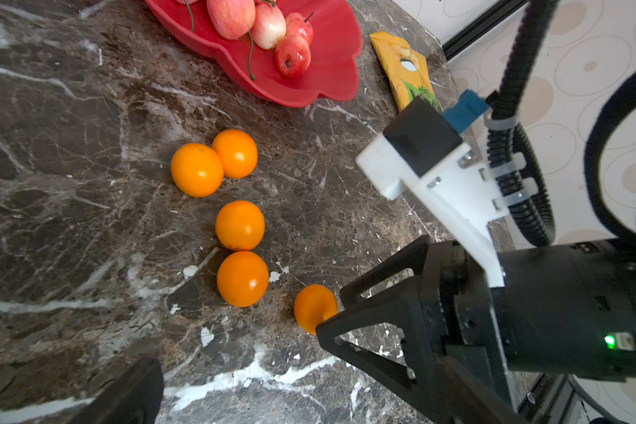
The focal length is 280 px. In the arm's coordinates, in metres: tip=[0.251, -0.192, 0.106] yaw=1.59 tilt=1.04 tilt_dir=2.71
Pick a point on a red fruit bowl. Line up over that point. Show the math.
Red fruit bowl: at (328, 80)
Spot straight below the gripper: (198, 363)
Error right in the image ≈ 0.085 m
Error up in the image ≈ 0.239 m
Image right, in the arm's axes = (cos(yaw), sin(yaw)) = (cos(1.59), sin(1.59)) = (-0.019, 1.000)
Image up, in the arm's axes = (-sin(yaw), cos(yaw)) = (-1.000, -0.019)
Move = error right * image right + error up * image up = 0.085 * (-0.019, 1.000) + 0.239 * (-1.000, -0.019) = (-0.241, 0.080) m
New position = tip + move = (0.251, -0.192) + (-0.241, 0.080) = (0.010, -0.112) m
Distance to move = sqrt((-0.241)^2 + 0.080^2) = 0.254 m
Lined up already (within 0.02 m)? 0.254 >= 0.02, so no
